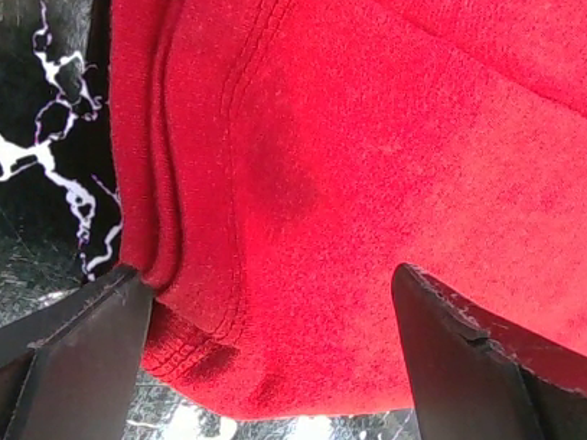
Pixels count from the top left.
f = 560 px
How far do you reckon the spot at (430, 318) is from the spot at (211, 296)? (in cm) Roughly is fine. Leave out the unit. 6
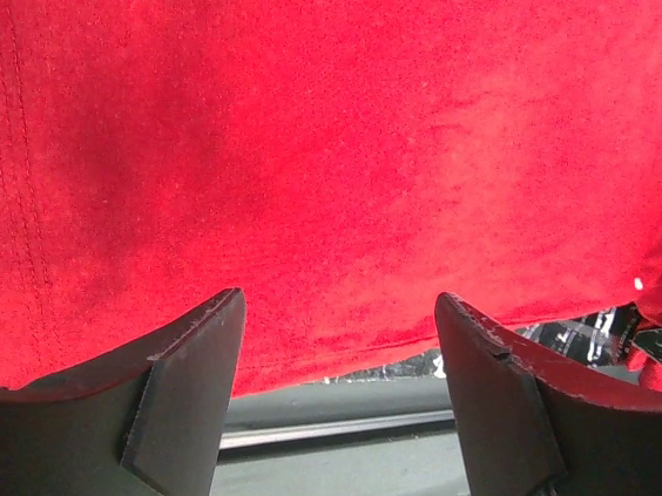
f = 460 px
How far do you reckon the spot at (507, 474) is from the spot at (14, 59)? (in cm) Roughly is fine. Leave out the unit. 17
